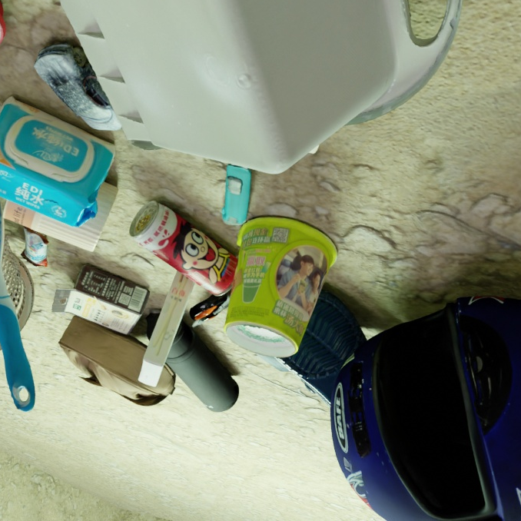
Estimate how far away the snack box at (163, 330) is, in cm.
87.1
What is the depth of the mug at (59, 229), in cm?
79.8
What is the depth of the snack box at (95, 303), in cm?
104.4
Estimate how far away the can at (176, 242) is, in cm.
81.5
